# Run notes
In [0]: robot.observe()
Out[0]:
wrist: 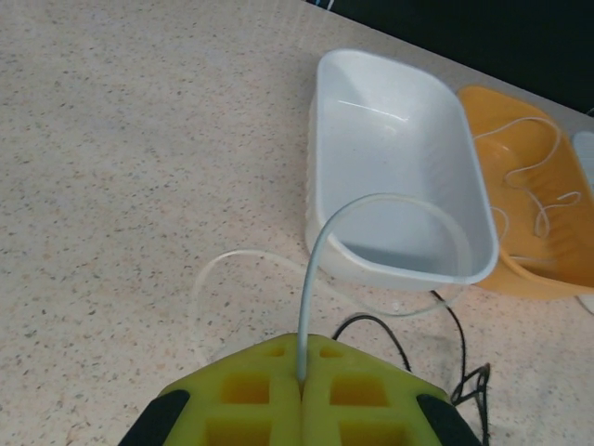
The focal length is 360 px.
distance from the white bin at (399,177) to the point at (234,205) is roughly 19 centimetres
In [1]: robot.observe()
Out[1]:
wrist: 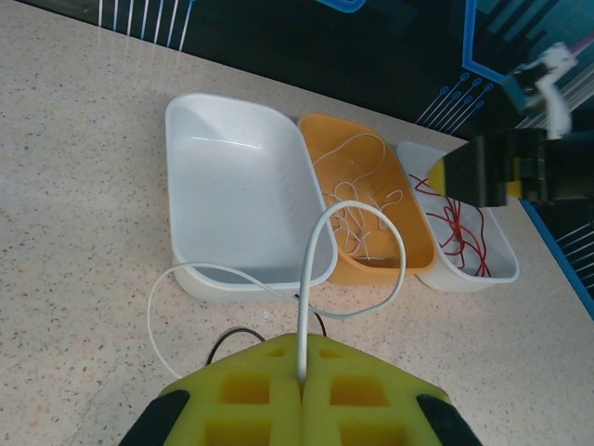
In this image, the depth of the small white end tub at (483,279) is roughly 46 centimetres.
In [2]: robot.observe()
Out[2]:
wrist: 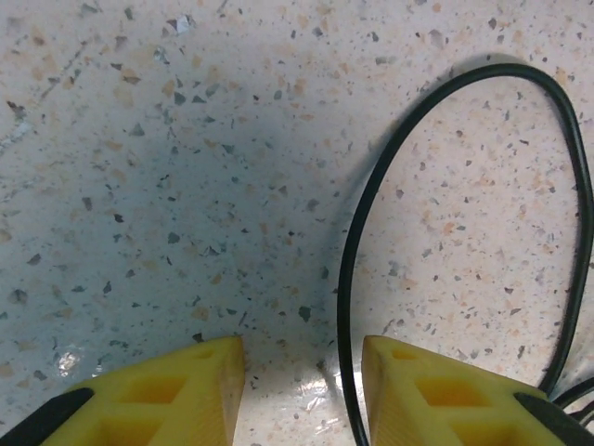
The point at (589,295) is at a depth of 12 centimetres.
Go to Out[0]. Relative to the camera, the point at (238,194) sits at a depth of 32 centimetres.
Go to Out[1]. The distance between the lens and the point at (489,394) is 44 centimetres.
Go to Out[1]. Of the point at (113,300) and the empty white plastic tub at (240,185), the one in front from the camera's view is the point at (113,300).
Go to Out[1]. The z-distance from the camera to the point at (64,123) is 39 centimetres.
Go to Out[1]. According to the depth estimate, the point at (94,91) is 43 centimetres from the camera.
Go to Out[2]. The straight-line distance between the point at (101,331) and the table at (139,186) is 4 centimetres.
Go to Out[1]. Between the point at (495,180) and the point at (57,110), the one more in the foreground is the point at (495,180).
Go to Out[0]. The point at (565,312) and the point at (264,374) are 44 centimetres apart.
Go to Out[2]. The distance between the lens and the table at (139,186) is 8 centimetres.
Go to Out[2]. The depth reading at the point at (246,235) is 9 centimetres.
